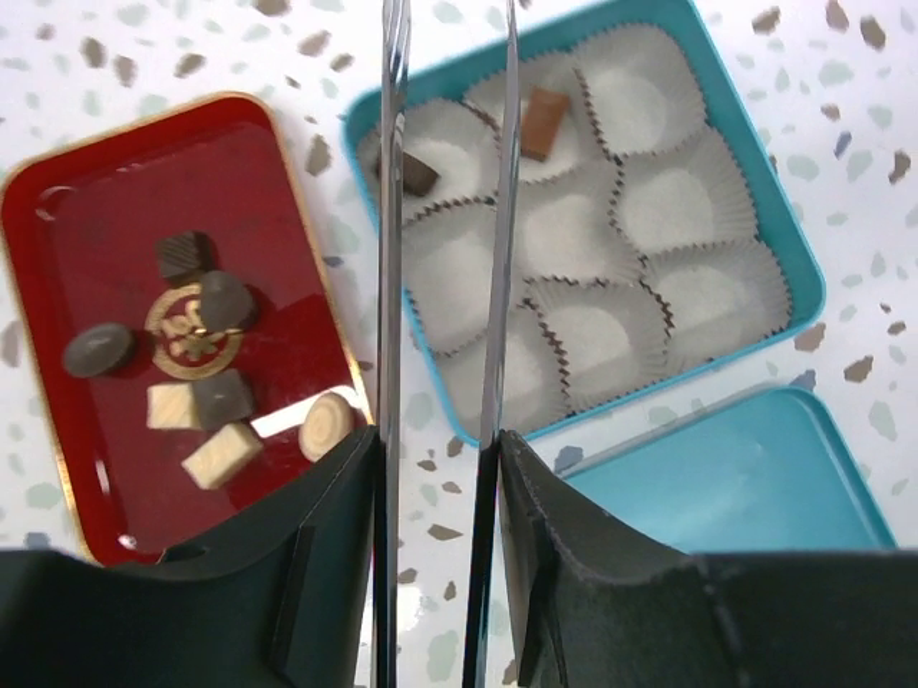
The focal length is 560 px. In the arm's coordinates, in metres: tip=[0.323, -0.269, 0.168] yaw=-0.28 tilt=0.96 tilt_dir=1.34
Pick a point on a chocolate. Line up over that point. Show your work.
Chocolate: at (220, 397)
Spot straight below the gripper: (467, 427)
Offset right in the image: about -0.129 m
Offset up in the image: about 0.015 m
Image right, in the arm's axes = (cos(yaw), sin(yaw)) = (cos(-0.28), sin(-0.28)) = (0.961, -0.276)
Image up, in the arm's axes = (-sin(yaw), cos(yaw)) = (0.276, 0.961)
Move = offset right * image right + offset up * image up = -0.129 * (0.961, -0.276) + 0.015 * (0.276, 0.961) = (-0.120, 0.050) m
New position = tip + move = (0.323, -0.269) + (-0.120, 0.050) = (0.203, -0.219) m
Distance to move = sqrt((-0.120)^2 + 0.050^2) = 0.130 m
Lined up before the move (within 0.02 m)? 0.130 >= 0.02, so no
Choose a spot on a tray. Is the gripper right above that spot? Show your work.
Tray: at (86, 231)
Spot straight below the gripper: (467, 427)
Offset right in the image: about -0.225 m
Offset up in the image: about 0.112 m
Image right, in the arm's axes = (cos(yaw), sin(yaw)) = (cos(-0.28), sin(-0.28)) = (0.961, -0.276)
Image up, in the arm's axes = (-sin(yaw), cos(yaw)) = (0.276, 0.961)
Move = offset right * image right + offset up * image up = -0.225 * (0.961, -0.276) + 0.112 * (0.276, 0.961) = (-0.185, 0.170) m
New position = tip + move = (0.323, -0.269) + (-0.185, 0.170) = (0.138, -0.099) m
Distance to move = sqrt((-0.185)^2 + 0.170^2) = 0.251 m
Lined up (within 0.02 m)? 0.251 >= 0.02, so no
